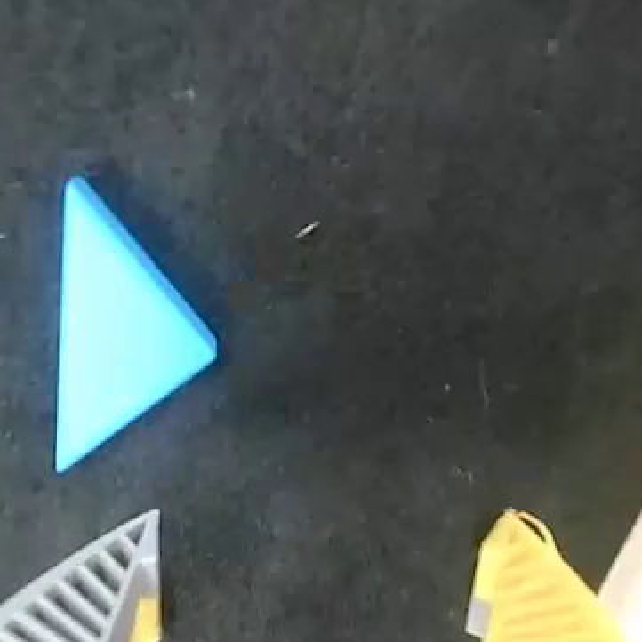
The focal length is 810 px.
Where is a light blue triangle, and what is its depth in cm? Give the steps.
Position in the image: (118, 335)
Edge pixels: (59, 324), (209, 328)
Span in pixels = sqrt((209 - 59)^2 + (328 - 324)^2) = 150 px
Actual span ≈ 2.3 cm
Distance = focal length * actual span / span in pixels = 810 * 2.3 / 150 = 12.4 cm
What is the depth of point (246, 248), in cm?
12.3
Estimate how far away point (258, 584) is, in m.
0.15
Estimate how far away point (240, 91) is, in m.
0.11
